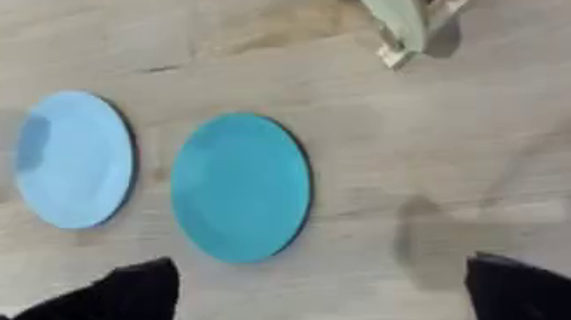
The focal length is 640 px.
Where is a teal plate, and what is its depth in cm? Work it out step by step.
Position in the image: (242, 167)
Edges: (241, 113), (241, 261)
Span in pixels = 261 - 113 = 148 px
Actual span ~ 11.4 cm
Distance from the camera = focal length * actual span / span in pixels = 640 * 11.4 / 148 = 49.3 cm
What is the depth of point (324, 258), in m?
0.48
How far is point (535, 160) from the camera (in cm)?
43.5
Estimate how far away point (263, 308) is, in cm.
49.7
